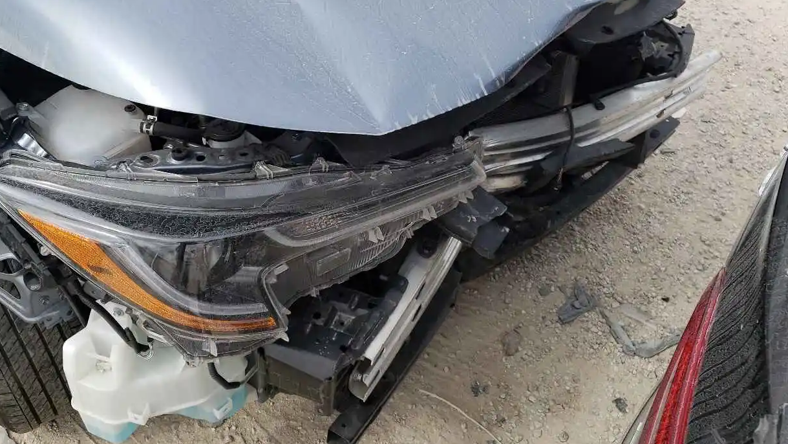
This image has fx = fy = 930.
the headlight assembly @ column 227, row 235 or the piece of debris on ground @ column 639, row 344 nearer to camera headlight assembly
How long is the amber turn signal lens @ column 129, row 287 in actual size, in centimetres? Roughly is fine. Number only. 33
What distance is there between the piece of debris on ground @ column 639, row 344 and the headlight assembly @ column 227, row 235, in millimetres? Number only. 946
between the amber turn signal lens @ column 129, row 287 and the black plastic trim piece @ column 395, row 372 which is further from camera black plastic trim piece
